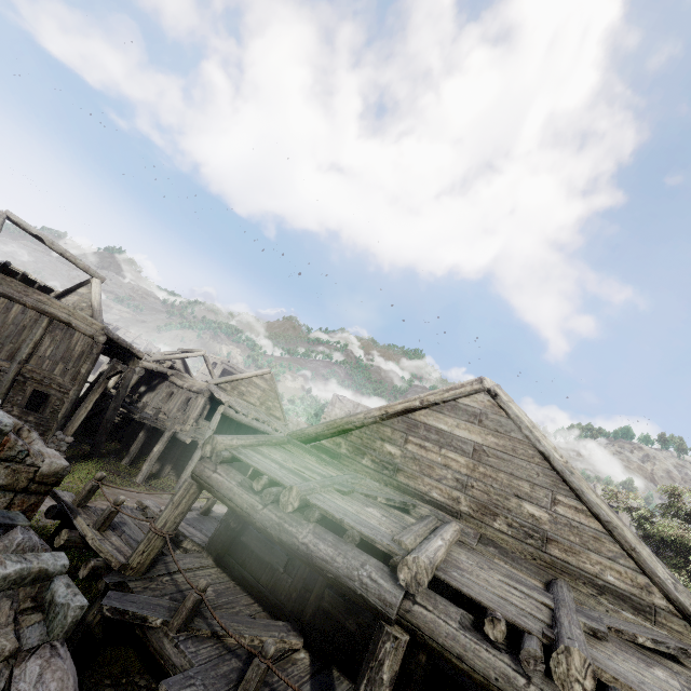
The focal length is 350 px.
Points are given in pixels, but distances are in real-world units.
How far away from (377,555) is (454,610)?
2468 millimetres

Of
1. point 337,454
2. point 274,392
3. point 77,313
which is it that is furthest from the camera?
point 274,392

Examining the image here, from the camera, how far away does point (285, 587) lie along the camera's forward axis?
7168 mm

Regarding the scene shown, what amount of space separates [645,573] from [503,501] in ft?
7.08

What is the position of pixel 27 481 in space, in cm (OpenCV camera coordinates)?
(-507, 216, 551)

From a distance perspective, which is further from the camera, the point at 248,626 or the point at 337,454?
the point at 337,454

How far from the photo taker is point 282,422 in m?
28.4

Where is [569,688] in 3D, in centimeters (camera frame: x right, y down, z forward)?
(241, 369, 372)

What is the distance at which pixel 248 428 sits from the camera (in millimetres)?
25109

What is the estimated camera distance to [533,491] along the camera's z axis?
6539 mm

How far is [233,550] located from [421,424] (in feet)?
17.2

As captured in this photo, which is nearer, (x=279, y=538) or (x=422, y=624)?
(x=422, y=624)

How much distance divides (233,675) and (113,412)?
53.0 ft

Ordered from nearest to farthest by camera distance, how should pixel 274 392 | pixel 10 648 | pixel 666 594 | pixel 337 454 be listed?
1. pixel 10 648
2. pixel 666 594
3. pixel 337 454
4. pixel 274 392

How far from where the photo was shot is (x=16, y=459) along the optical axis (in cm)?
532

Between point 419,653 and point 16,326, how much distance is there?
58.6 feet

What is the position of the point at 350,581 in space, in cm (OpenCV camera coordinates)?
(7, 330, 484)

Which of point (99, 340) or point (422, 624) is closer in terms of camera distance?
point (422, 624)

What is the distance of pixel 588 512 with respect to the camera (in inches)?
239

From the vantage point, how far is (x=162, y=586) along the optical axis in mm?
6301

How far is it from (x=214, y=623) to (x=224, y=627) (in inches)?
33.8

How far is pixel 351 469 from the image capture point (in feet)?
27.1

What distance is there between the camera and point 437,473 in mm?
7398
